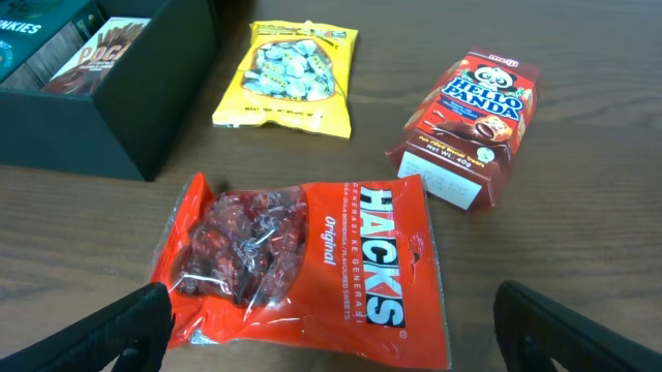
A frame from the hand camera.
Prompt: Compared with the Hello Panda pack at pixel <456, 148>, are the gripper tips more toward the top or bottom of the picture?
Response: bottom

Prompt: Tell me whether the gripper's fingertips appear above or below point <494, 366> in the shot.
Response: above

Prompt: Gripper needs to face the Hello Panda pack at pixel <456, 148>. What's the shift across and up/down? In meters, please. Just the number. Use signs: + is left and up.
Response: (-0.084, 0.001)

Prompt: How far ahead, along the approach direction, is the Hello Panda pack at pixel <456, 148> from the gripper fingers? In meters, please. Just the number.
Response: 0.139

